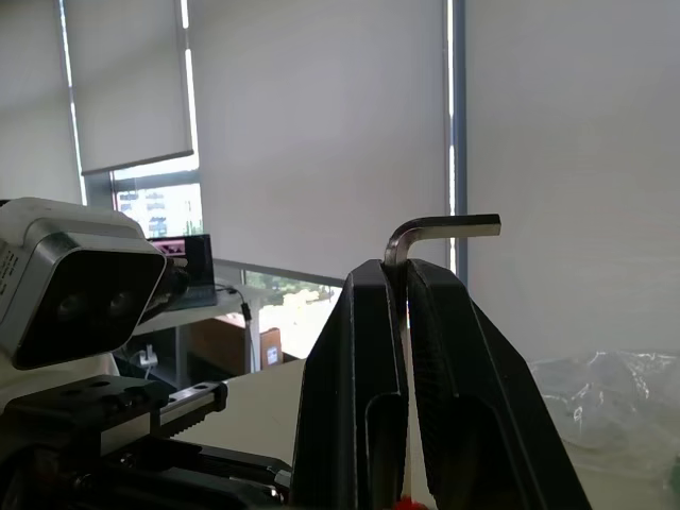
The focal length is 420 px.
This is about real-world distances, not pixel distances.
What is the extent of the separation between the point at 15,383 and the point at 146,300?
4.2cm

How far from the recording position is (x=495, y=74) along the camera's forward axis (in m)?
0.78

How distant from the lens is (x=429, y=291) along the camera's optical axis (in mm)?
76

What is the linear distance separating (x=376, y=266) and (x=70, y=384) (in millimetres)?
110

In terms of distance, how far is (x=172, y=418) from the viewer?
0.15m

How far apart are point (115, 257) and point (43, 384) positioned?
48 mm

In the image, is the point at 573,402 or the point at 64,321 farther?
the point at 573,402

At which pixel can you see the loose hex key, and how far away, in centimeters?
(425, 228), 9.6 centimeters

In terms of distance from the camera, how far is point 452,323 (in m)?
0.07

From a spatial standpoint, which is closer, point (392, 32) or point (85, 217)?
point (85, 217)

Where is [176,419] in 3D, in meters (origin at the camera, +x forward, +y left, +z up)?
(0.152, 0.057, -0.060)

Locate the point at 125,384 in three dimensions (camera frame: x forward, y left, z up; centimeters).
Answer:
(13.8, 6.9, -4.3)

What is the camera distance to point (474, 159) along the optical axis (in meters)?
0.82

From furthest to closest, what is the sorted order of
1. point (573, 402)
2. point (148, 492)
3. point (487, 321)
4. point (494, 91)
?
point (494, 91), point (573, 402), point (148, 492), point (487, 321)

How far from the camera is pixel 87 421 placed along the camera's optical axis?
4.49 inches

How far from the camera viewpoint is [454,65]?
2.731ft

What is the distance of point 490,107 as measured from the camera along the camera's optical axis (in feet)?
2.58

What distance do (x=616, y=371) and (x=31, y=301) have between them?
1.854 ft
